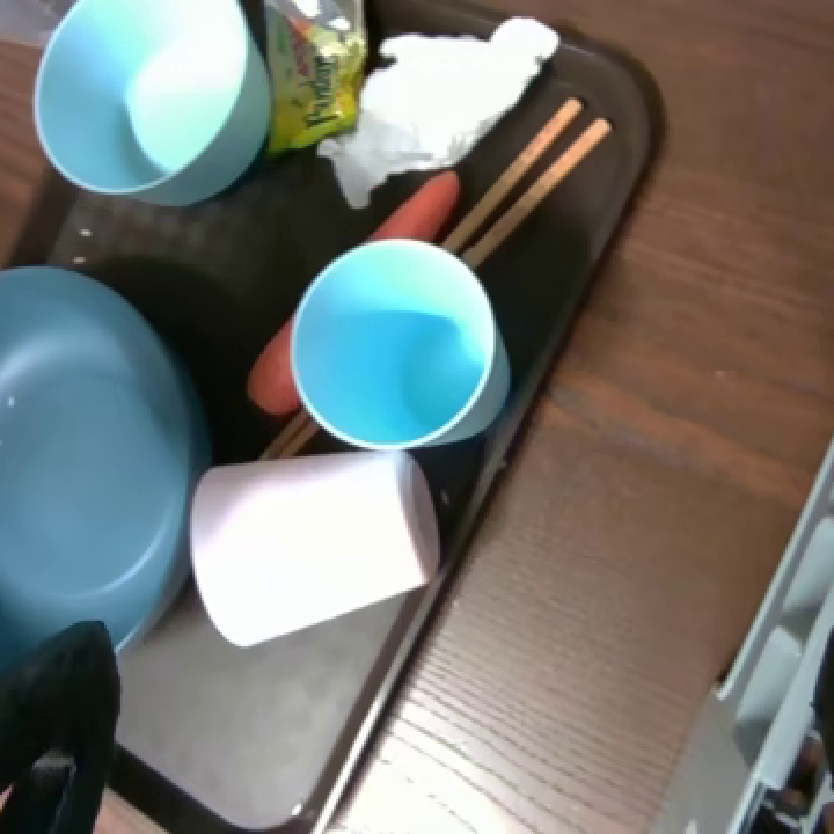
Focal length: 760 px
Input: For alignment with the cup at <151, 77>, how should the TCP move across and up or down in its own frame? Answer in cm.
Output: left 17.5 centimetres, up 6.9 centimetres
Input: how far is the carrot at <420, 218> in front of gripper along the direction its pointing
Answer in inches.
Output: around 10.8 inches
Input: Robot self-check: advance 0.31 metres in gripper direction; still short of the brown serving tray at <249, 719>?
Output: no
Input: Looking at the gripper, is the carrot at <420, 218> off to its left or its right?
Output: left
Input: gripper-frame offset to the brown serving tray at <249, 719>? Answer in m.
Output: left 0.108 metres, down 0.205 metres, forward 0.187 metres
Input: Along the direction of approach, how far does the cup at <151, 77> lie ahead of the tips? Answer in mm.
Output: around 360 millimetres
